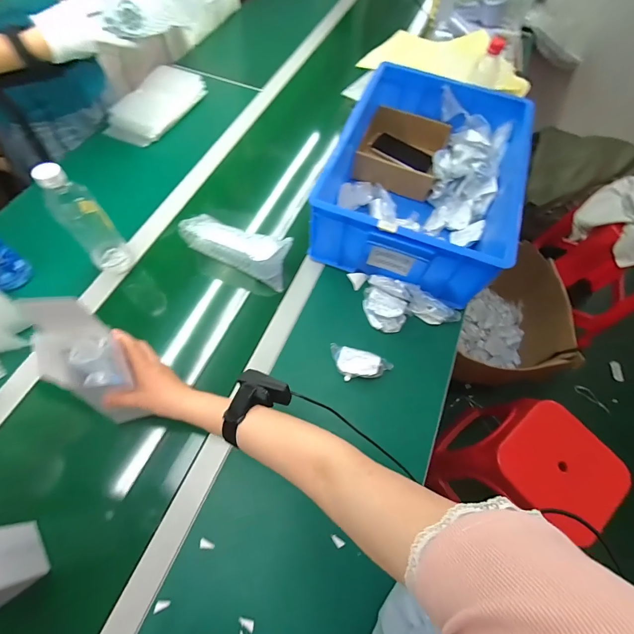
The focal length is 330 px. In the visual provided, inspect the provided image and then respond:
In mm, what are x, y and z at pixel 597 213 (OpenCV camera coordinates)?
(937, -344, 1117)

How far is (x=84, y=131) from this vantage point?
800 millimetres

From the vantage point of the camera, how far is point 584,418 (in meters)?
1.41

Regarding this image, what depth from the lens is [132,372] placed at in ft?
1.43

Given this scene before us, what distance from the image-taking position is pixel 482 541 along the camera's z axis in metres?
0.19

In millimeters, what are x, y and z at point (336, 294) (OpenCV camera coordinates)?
(40, -46, 677)

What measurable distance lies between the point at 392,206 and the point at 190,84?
0.64m

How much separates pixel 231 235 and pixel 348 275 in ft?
0.80

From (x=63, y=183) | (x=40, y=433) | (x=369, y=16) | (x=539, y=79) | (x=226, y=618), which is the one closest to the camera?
(x=226, y=618)

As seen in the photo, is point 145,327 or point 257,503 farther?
point 145,327

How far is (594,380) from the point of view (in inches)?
55.64

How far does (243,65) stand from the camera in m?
1.25

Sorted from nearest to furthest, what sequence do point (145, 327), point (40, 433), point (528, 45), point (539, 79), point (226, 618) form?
1. point (226, 618)
2. point (40, 433)
3. point (145, 327)
4. point (528, 45)
5. point (539, 79)

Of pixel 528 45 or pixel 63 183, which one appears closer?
pixel 63 183

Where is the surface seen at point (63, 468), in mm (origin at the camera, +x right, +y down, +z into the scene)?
(-603, 360, 796)

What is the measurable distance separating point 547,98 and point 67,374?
69.67 inches

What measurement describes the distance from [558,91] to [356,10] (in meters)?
0.86

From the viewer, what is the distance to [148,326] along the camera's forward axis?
32.72 inches

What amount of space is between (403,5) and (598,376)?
173.4 centimetres

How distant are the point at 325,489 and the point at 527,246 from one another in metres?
1.25

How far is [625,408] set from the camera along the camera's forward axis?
1.36 meters

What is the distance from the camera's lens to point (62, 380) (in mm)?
407
